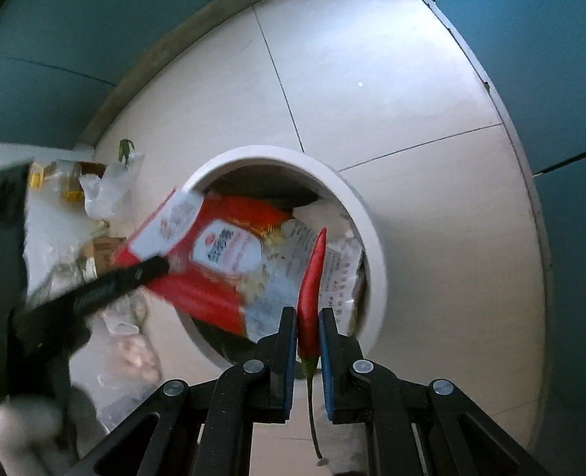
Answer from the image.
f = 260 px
Measured in 3D, the distance from the packet near (220,254) to the bin near (364,233) is 12.4 cm.
Measured in 3D, the distance from the chilli near (312,283) to the spot at pixel (486,132) is 38.6 cm.
Measured in 3D, the distance from the spot at pixel (360,101) to the spot at pixel (413,253) is 26.0 cm.
Measured in 3D, the distance from the spot at pixel (425,130) to the spot at pixel (509,223) is 19.7 cm.
Measured in 3D, the distance from the spot at pixel (363,180) to the spot at pixel (179,139) is 42.9 cm.
The depth at the packet near (220,254) is 21.4 cm.
Along the camera's viewing axis, the chilli near (312,283) is 13.4 cm out.
In this image, the depth of the spot at pixel (509,223) is roughly 29.9 cm.
